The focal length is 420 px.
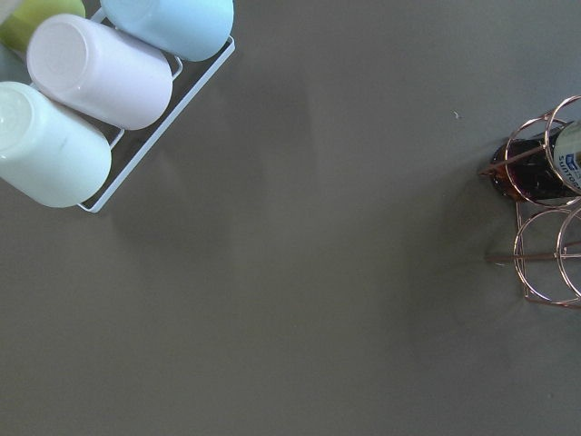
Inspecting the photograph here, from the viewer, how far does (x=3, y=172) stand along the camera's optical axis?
0.272 metres

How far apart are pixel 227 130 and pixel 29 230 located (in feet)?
0.715

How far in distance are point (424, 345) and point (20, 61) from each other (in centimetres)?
44.2

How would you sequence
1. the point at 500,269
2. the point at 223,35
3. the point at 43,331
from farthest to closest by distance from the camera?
the point at 500,269 → the point at 43,331 → the point at 223,35

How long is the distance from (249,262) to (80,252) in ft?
0.541

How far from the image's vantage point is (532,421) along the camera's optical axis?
16.52 inches

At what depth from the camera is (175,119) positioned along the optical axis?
1.431ft

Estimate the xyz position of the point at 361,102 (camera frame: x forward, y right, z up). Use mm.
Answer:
(450, 75, 126)

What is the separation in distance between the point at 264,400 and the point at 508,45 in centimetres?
45.9

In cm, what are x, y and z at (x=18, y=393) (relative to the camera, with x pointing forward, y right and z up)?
(39.4, -25.5, -16.3)

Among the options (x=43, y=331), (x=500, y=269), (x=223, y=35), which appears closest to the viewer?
(x=223, y=35)

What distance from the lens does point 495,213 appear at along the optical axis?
44.4 centimetres

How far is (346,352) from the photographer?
1.367 ft

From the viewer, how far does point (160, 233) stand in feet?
1.379

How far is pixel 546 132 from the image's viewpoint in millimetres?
337

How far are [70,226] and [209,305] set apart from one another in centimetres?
15.8

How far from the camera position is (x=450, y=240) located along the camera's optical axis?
1.435ft

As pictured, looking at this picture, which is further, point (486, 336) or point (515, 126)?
point (515, 126)

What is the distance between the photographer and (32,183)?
0.289 metres

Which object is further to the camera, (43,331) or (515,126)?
(515,126)

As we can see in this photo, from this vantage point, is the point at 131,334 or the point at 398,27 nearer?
the point at 131,334

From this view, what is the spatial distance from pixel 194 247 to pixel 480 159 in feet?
1.028

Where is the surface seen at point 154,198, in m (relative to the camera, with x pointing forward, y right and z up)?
(0.425, -0.137, 0.022)
